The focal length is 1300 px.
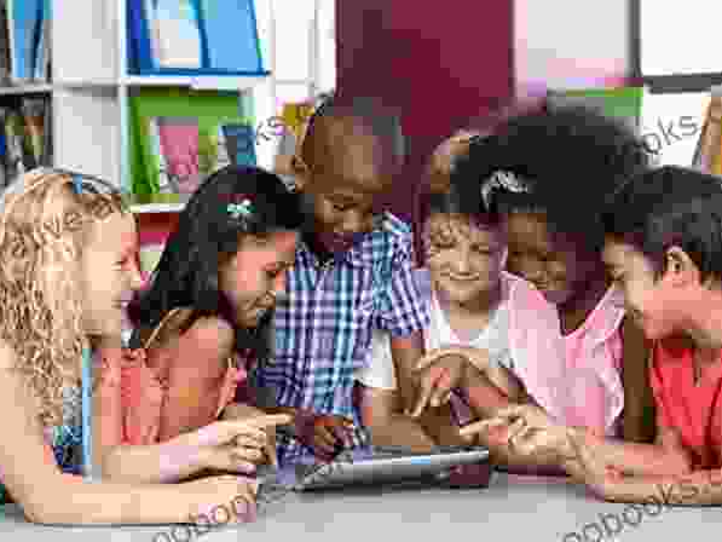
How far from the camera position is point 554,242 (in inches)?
77.0

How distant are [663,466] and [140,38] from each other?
8.32 ft

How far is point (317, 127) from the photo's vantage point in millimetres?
2005

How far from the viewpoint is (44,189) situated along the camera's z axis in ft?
5.47

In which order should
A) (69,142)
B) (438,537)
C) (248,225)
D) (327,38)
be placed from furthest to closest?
(327,38) → (69,142) → (248,225) → (438,537)

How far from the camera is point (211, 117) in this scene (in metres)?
4.19

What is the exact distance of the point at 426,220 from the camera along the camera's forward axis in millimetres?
2192

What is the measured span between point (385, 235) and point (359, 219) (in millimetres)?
205

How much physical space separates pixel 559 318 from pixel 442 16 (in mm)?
867

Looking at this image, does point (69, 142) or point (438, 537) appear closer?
point (438, 537)

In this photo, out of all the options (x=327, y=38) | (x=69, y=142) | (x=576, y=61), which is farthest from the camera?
(x=327, y=38)

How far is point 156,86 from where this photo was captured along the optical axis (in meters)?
3.99

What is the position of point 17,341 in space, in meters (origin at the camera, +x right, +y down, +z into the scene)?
(-0.43, 0.09, 1.63)

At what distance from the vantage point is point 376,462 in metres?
1.64

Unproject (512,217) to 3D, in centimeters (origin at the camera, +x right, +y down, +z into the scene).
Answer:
(23, -8, 197)

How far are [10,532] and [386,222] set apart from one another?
2.77 ft

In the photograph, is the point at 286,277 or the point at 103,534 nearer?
the point at 103,534

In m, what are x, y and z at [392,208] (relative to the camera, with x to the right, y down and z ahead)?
(0.07, -0.13, 2.76)

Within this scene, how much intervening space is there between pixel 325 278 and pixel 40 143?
223 cm

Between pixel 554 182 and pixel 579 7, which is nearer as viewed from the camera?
pixel 554 182

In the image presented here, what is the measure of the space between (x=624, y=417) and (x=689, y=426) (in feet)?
0.61

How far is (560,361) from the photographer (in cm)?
208

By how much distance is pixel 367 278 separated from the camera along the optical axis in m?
2.12
